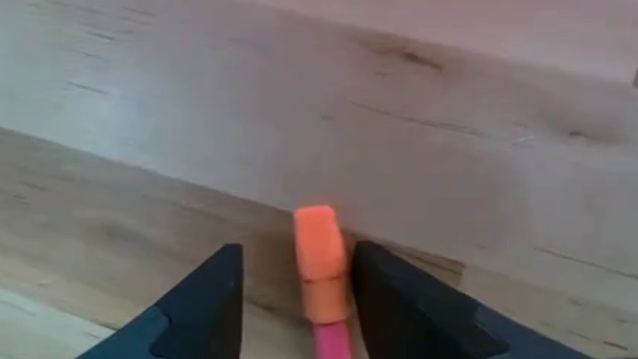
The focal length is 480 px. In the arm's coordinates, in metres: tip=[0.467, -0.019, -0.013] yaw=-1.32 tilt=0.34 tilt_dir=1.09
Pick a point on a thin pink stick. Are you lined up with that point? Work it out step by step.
Thin pink stick: pixel (331, 334)
Spot straight below the gripper: (307, 264)
Error right in the image ≈ 0.006 m
Error up in the image ≈ -0.011 m
Image right, in the arm's axes = (cos(yaw), sin(yaw)) = (cos(-1.32), sin(-1.32)) = (0.248, -0.969)
Image up, in the arm's axes = (-sin(yaw), cos(yaw)) = (0.969, 0.248)
Move = error right × image right + error up × image up = 0.006 × (0.248, -0.969) + (-0.011) × (0.969, 0.248) = (-0.009, -0.009) m
Goal = tip + move = (0.467, -0.019) + (-0.009, -0.009) = (0.458, -0.028) m
Distance to move = √((-0.009)² + (-0.009)²) = 0.013 m
Lined up (within 0.02 m)? 0.013 < 0.02, so yes
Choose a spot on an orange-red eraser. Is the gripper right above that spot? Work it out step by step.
Orange-red eraser: pixel (321, 263)
Spot straight below the gripper: (307, 264)
Error right in the image ≈ 0.005 m
Error up in the image ≈ 0.004 m
Image right, in the arm's axes = (cos(yaw), sin(yaw)) = (cos(-1.32), sin(-1.32)) = (0.248, -0.969)
Image up, in the arm's axes = (-sin(yaw), cos(yaw)) = (0.969, 0.248)
Move = error right × image right + error up × image up = 0.005 × (0.248, -0.969) + 0.004 × (0.969, 0.248) = (0.005, -0.004) m
Goal = tip + move = (0.467, -0.019) + (0.005, -0.004) = (0.472, -0.023) m
Distance to move = √(0.005² + (-0.004)²) = 0.006 m
Lined up (within 0.02 m)? 0.006 < 0.02, so yes
